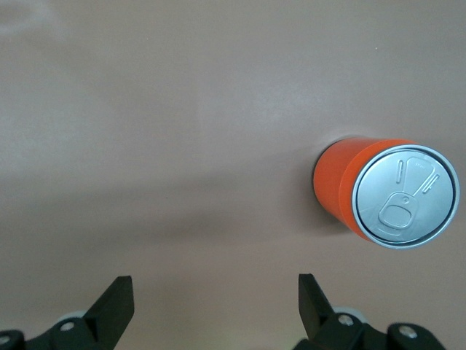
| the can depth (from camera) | 0.433 m |
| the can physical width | 0.166 m |
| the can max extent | 0.254 m |
